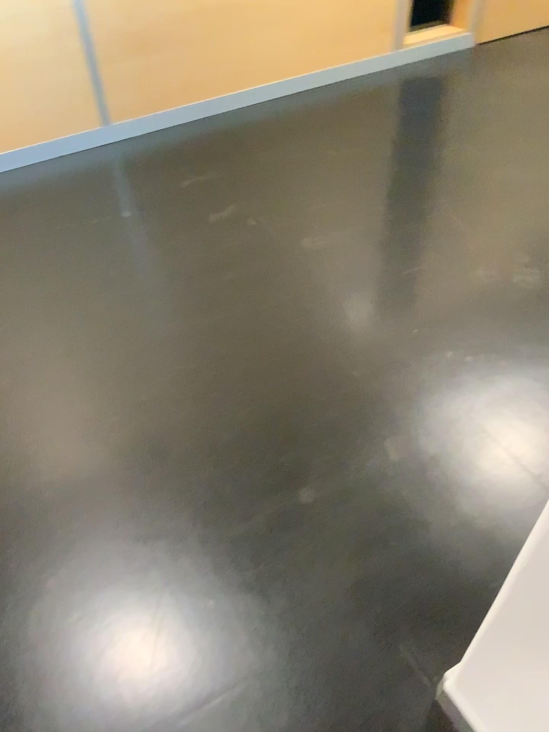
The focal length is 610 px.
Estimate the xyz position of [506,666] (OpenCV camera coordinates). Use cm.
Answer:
(33, 44, 87)

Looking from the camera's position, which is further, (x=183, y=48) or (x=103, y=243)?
(x=183, y=48)

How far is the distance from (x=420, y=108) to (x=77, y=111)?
5.37 feet

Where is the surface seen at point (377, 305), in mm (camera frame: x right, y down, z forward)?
(336, -169, 1956)

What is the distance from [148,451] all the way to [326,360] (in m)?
0.58

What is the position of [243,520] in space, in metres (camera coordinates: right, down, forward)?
(-0.07, 0.38, 1.43)

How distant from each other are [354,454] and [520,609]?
748mm

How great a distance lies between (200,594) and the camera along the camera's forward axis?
1.31 m

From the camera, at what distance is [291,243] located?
2225 mm

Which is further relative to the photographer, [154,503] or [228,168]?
[228,168]

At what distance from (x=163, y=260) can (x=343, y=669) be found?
58.0 inches

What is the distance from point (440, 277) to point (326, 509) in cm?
98

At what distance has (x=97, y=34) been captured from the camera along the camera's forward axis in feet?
8.30

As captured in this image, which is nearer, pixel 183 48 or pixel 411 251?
pixel 411 251

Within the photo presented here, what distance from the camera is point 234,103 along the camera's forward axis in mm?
3006

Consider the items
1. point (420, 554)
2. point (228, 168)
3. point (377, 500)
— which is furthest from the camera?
point (228, 168)

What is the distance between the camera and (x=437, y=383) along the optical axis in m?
1.71

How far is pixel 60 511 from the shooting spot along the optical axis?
146 cm

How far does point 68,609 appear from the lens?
1295 mm

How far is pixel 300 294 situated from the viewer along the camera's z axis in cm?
201

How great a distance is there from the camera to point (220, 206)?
2424 mm

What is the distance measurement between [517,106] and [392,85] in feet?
2.15

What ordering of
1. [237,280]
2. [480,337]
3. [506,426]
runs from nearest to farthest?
[506,426], [480,337], [237,280]
